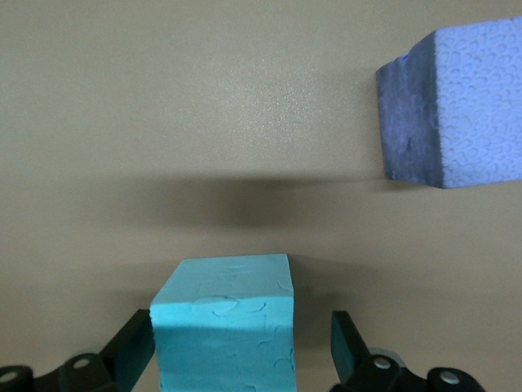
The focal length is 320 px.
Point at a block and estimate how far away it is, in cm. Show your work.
Location: (450, 94)
Edge pixels: (449, 28), (449, 187)
Span in pixels = 187 − 28 = 159 px
True span ≈ 5.7 cm
Distance from the camera = focal length × true span ÷ span in pixels = 320 × 5.7 ÷ 159 = 11.5 cm
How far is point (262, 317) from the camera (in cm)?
13.1
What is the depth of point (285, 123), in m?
0.174
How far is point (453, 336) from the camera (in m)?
0.193
